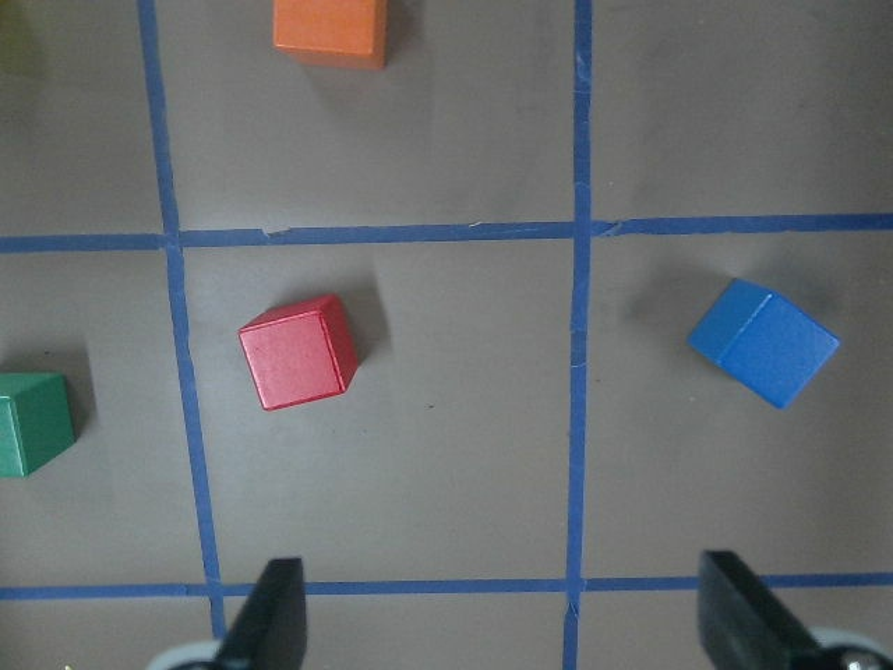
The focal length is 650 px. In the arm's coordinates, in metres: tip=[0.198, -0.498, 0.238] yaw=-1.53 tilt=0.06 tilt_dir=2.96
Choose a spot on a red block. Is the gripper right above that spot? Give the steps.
Red block: at (296, 345)
Spot straight below the gripper: (473, 361)
Offset right in the image ≈ -0.097 m
Offset up in the image ≈ 0.022 m
Image right, in the arm's axes = (cos(yaw), sin(yaw)) = (cos(-1.53), sin(-1.53)) = (0.041, -0.999)
Image up, in the arm's axes = (-sin(yaw), cos(yaw)) = (0.999, 0.041)
Move = offset right * image right + offset up * image up = -0.097 * (0.041, -0.999) + 0.022 * (0.999, 0.041) = (0.018, 0.098) m
Target = tip + move = (0.198, -0.498) + (0.018, 0.098) = (0.216, -0.400) m
Length of the move = sqrt(0.018^2 + 0.098^2) = 0.100 m
Lined up (within 0.02 m)? 0.100 >= 0.02, so no
